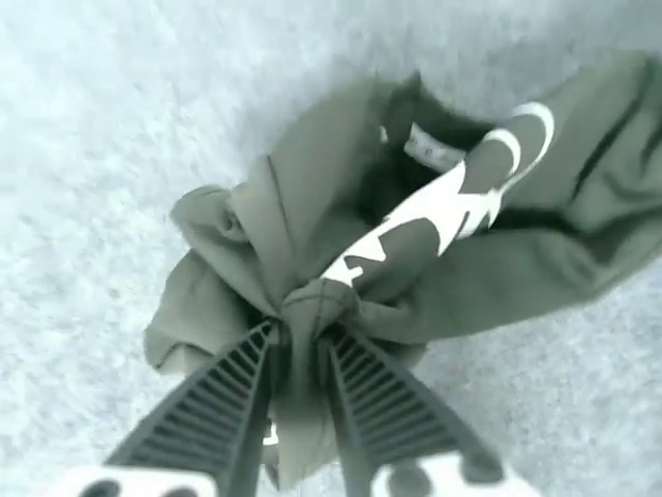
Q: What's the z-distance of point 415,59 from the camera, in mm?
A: approximately 261 millimeters
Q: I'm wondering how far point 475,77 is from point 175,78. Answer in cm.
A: approximately 17.0 centimeters
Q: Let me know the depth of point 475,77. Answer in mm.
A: approximately 259 millimeters
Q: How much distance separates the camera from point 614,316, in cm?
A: approximately 25.7 centimeters
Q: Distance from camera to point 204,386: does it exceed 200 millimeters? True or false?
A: false
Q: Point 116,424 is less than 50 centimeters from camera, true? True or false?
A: true
